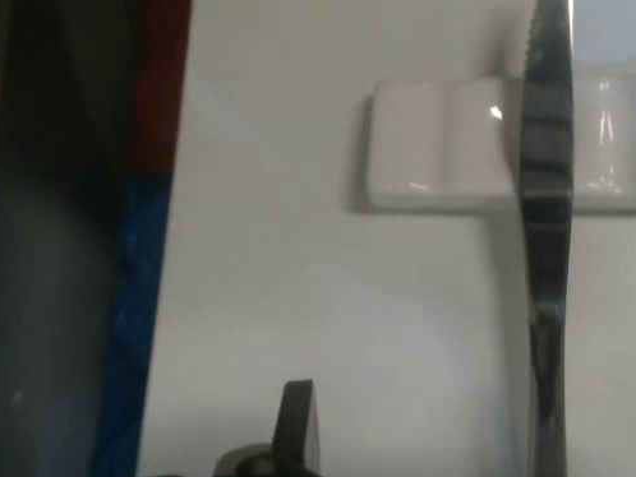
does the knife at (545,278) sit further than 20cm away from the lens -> Yes.
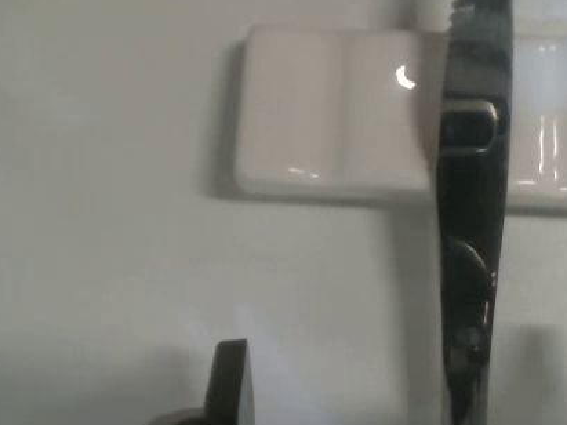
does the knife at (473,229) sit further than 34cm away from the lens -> No.
